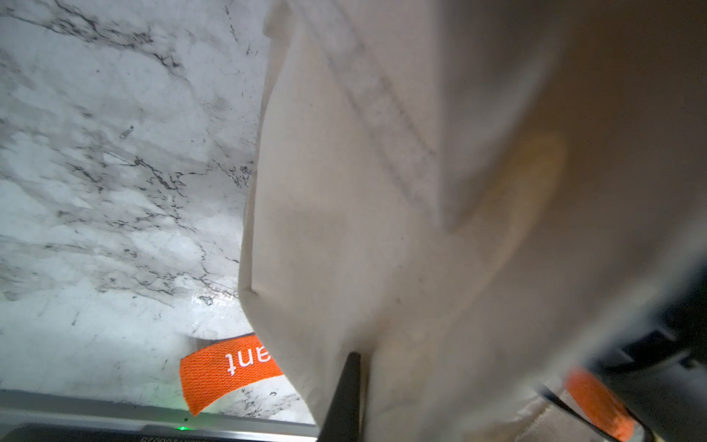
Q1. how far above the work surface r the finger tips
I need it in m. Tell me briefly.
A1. I'd estimate 0.120 m.

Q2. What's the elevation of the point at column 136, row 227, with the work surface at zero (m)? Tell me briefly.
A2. It's 0.000 m up.

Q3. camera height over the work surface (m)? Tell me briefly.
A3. It's 0.204 m up.

